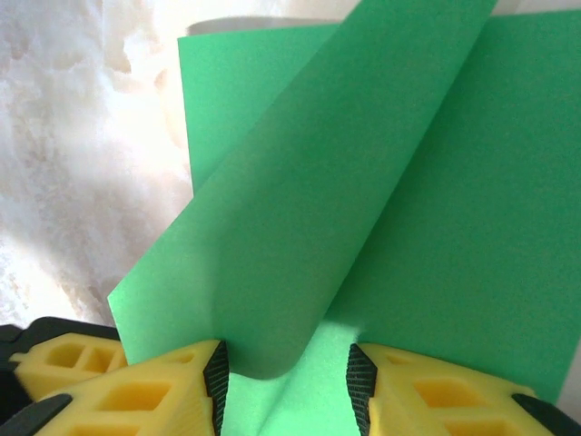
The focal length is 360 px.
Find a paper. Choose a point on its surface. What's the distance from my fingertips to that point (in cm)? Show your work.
Where the fingertips would meet: at (293, 356), depth ≈ 9.3 cm
Paper: at (467, 244), depth ≈ 6.7 cm
Ahead = object depth − fingertip depth = 6.7 − 9.3 = -2.6 cm
Right of the fingertips ≈ 3.3 cm
Down from the fingertips ≈ -3.1 cm
Straight-line distance = √(ahead² + right² + down²) = √((-2.6)² + 3.3² + (-3.1)²) = 5.2 cm
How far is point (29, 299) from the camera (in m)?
0.25
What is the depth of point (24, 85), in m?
0.16
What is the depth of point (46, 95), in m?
0.15
